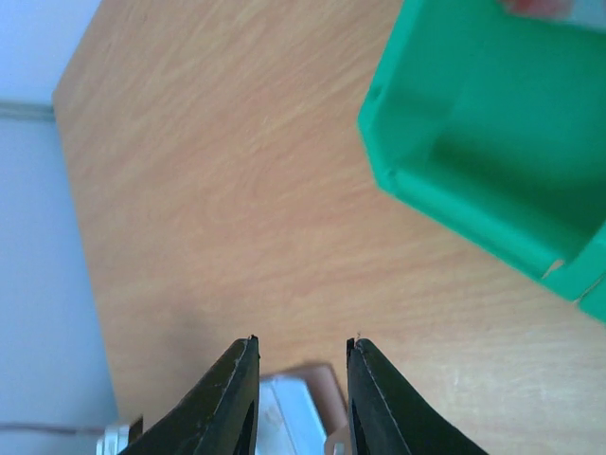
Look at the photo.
(1) Quick one: point (320, 374) or point (572, 272), which is farther out from the camera? Answer in JSON.
Solution: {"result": "point (320, 374)"}
(2) between point (62, 31) and point (396, 98) which is further from camera
Answer in JSON.
Solution: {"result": "point (62, 31)"}
(3) How much distance lies between point (396, 98) and point (62, 31), point to point (cm)? Answer in JSON.
Solution: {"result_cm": 64.4}
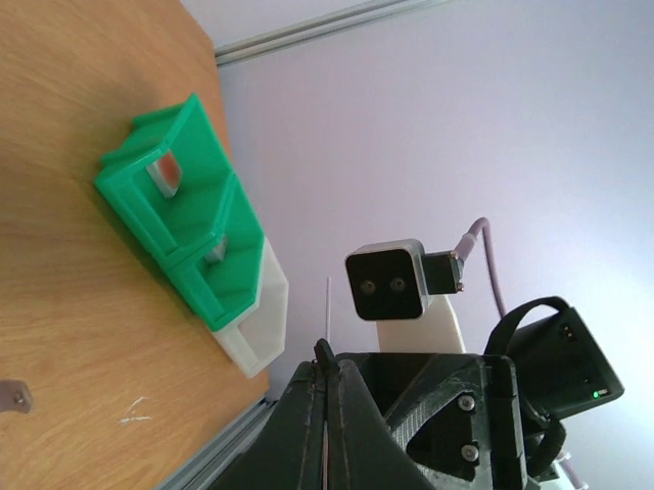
(4) Quick one: point (352, 357) or point (276, 227), which is farther out from the camera? Answer in JSON.
Solution: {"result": "point (276, 227)"}
(5) between point (82, 90) and point (652, 223) which is further from camera
Answer in JSON.
Solution: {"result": "point (652, 223)"}
(6) How much distance lies between point (276, 227) and point (27, 431), point to point (cm)? Answer in JSON.
Solution: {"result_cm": 55.4}
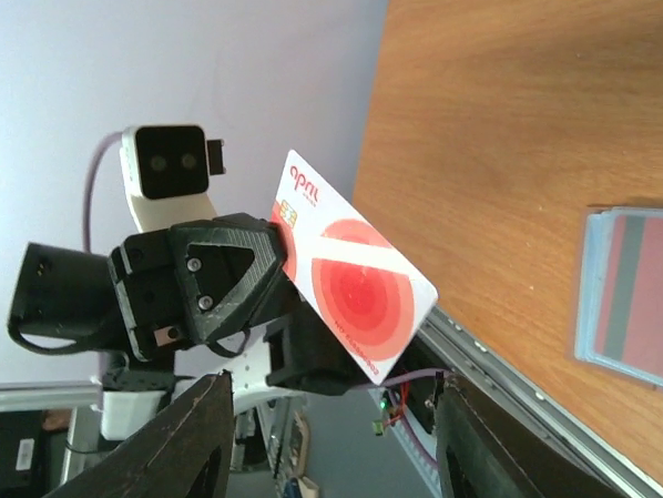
(7) Quick one: point (295, 351) or point (41, 267), which is farther out from the camera? Answer in JSON.
Solution: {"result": "point (295, 351)"}
(8) between point (145, 260) and point (381, 2) which is further from camera
Answer in JSON.
Solution: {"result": "point (381, 2)"}
(9) How much distance lies between point (257, 17) and point (2, 227), point to point (cm)? Answer in JSON.
Solution: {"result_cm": 46.8}
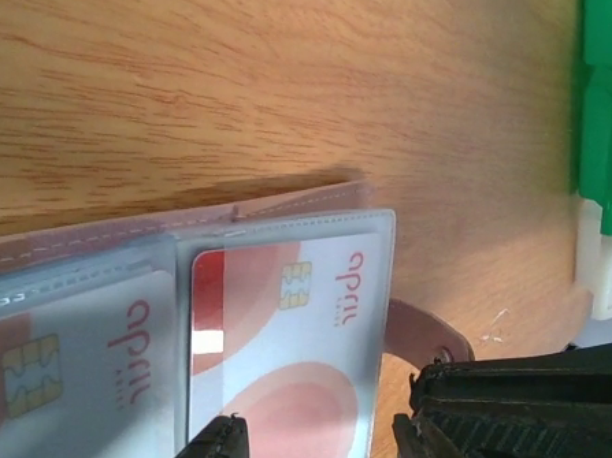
(10) Quick one: point (470, 26) or point (330, 245), which is farther out from the camera? Answer in JSON.
Solution: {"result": "point (470, 26)"}
(11) between point (285, 96) and point (141, 223) which is further from camera
Answer in JSON.
Solution: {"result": "point (285, 96)"}
(12) How much distance lies between point (285, 96) and point (34, 276), point to point (cm)? Answer in JSON.
Solution: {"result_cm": 7.1}
